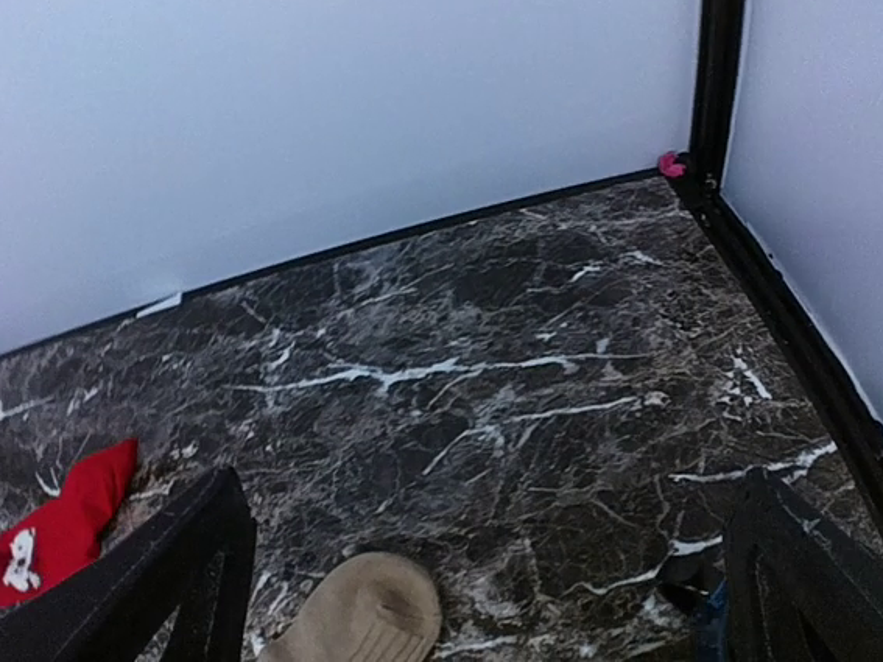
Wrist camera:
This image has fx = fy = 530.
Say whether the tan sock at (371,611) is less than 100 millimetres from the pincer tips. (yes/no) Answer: no
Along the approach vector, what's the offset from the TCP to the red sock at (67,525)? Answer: 92 millimetres
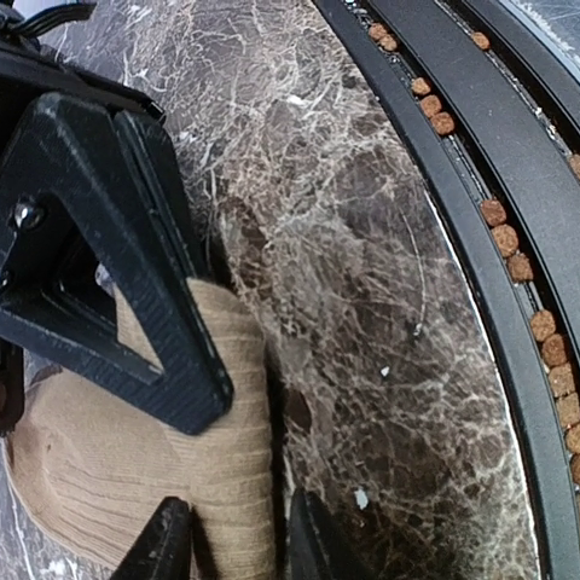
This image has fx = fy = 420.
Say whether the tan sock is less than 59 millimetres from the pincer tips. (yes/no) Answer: no
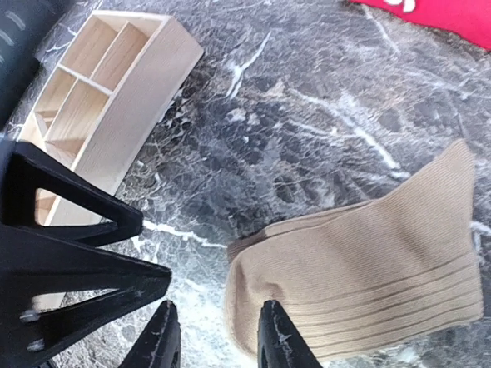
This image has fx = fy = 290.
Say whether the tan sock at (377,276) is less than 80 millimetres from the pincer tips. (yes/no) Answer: no
